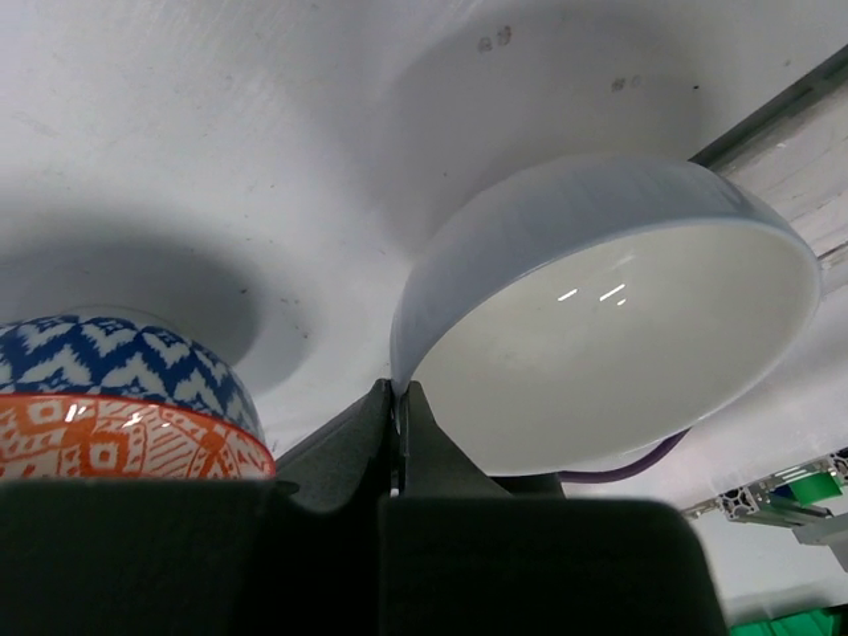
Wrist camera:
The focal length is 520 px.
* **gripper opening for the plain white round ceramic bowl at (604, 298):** 10.2 centimetres
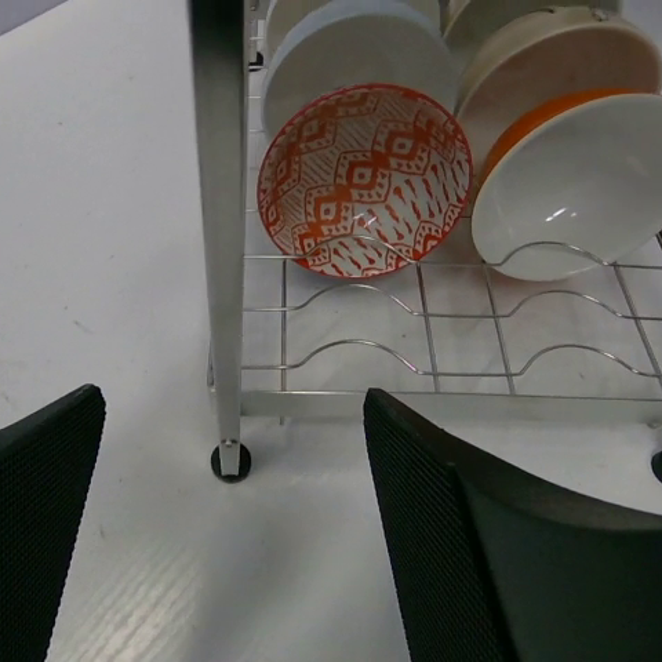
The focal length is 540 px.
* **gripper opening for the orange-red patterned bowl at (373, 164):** 11.5 centimetres
